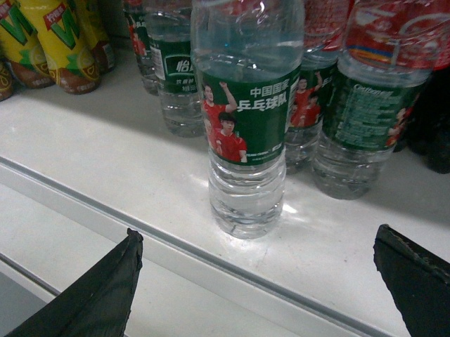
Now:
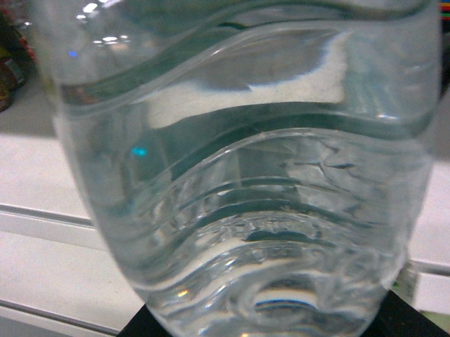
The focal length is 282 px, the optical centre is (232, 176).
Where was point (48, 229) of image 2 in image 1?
[117, 232]
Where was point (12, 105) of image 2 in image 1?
[98, 88]
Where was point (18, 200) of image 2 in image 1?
[93, 191]
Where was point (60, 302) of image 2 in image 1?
hidden
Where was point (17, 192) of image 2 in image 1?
[93, 182]
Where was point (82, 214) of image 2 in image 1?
[160, 225]
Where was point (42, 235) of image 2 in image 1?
[109, 236]
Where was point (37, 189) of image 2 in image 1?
[113, 183]
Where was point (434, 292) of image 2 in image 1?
out of view
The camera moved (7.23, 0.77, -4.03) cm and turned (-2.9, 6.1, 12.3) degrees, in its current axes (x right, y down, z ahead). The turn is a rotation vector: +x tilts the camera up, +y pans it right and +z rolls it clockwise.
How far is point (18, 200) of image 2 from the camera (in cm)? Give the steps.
Match in image 1: (93, 191)
Lens distortion: small
With the camera's turn undone = (93, 191) rotated by (2.9, -6.1, -12.3) degrees = (60, 212)
Shift in x = 60 - 18 = 42 px
Pixels from centre = 60 - 232 = -172 px
Depth = (focal length · move right - pixels from centre · move ahead) / shift = (282 · 7.23 - (-172) · (-4.03)) / 42 = (2038.86 - 693.16) / 42 = 1345.7 / 42 = 32.0 cm
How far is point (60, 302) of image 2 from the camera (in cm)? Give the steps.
Match in image 1: hidden, so can't triangulate
Depth ≈ 49.6 cm
